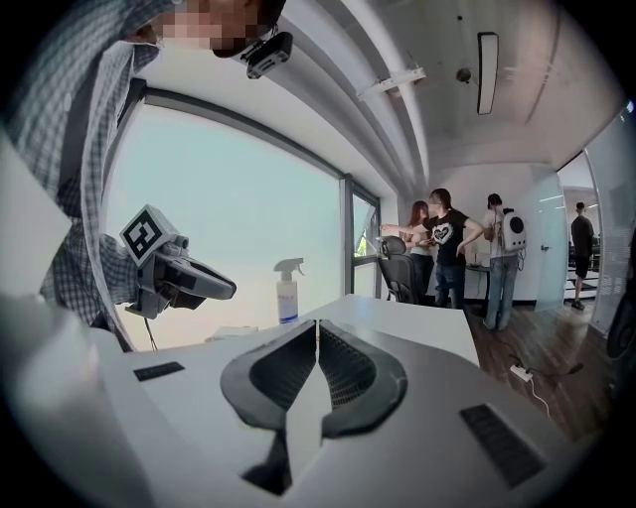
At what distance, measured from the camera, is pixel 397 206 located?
1.926 m

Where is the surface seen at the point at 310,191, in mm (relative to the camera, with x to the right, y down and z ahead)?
(-70, -474, 1158)

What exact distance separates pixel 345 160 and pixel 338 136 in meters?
0.306

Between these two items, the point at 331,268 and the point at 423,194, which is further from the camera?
the point at 423,194

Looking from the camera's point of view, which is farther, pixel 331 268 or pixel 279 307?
pixel 331 268

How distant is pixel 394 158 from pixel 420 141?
0.414 metres

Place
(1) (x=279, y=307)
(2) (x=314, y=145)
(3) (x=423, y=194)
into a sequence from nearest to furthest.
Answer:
(1) (x=279, y=307)
(2) (x=314, y=145)
(3) (x=423, y=194)

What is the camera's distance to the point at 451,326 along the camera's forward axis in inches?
15.60

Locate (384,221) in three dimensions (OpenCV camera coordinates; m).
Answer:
(0.919, -0.416, 2.017)

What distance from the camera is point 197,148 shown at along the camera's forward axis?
54.8 centimetres

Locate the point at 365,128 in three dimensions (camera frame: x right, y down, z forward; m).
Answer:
(0.381, -1.020, 1.017)

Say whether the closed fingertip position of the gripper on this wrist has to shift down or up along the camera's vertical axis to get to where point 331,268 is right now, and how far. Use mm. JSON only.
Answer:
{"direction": "down", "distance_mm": 106}

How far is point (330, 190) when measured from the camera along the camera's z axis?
1.351 meters

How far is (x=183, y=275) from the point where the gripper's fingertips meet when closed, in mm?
177

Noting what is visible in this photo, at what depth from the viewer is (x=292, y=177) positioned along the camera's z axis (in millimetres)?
1025

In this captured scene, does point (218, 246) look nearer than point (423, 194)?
Yes

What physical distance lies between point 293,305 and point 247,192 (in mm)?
708

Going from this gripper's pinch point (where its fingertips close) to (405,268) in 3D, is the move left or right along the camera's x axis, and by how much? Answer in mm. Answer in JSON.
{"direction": "right", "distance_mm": 726}

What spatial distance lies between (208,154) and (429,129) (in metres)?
2.856

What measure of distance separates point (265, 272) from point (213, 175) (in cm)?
62.1

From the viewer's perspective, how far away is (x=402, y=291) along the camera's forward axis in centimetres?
123.6

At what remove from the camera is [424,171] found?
5.113ft

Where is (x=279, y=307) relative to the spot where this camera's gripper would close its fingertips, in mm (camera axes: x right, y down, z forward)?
(-104, 105, 294)

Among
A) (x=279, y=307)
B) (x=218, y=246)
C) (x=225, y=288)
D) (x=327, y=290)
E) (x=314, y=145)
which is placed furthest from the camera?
(x=327, y=290)

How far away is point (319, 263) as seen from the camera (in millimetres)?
1238

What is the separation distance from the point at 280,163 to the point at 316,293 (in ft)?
3.370

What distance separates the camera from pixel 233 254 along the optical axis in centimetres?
73.7
